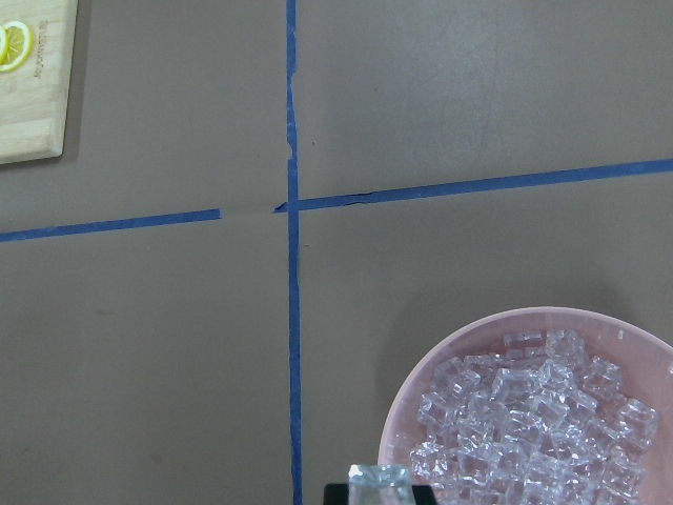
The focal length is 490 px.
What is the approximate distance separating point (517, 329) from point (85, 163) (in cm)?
45.1

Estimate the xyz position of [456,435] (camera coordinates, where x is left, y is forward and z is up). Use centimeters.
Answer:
(-8.1, 33.2, -12.6)

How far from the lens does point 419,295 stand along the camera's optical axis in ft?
1.323

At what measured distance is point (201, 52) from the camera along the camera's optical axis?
0.501 m

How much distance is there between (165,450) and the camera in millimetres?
430

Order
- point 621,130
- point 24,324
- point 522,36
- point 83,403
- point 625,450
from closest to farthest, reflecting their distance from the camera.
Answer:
point 625,450, point 621,130, point 522,36, point 83,403, point 24,324

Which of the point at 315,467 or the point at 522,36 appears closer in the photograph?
the point at 315,467

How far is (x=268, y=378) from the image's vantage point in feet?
1.378

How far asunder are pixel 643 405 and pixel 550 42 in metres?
0.298

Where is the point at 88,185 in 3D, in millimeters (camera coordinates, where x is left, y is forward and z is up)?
(258, 503, 68)

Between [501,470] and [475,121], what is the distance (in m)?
0.275

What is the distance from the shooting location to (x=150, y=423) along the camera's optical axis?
1.436ft

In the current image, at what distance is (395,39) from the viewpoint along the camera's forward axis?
0.452 m

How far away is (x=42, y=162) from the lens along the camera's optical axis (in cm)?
52.3

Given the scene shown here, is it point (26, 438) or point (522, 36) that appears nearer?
point (522, 36)

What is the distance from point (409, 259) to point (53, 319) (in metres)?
0.357

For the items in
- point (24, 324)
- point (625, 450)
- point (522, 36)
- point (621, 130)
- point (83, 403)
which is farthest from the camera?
point (24, 324)

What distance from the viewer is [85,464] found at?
0.446 meters

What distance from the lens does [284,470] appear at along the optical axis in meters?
0.402

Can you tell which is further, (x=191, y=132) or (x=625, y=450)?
(x=191, y=132)

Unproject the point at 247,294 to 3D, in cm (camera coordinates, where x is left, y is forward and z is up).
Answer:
(8.1, 43.9, -3.9)

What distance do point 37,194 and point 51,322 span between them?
0.140m

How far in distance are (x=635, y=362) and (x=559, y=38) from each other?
0.908ft
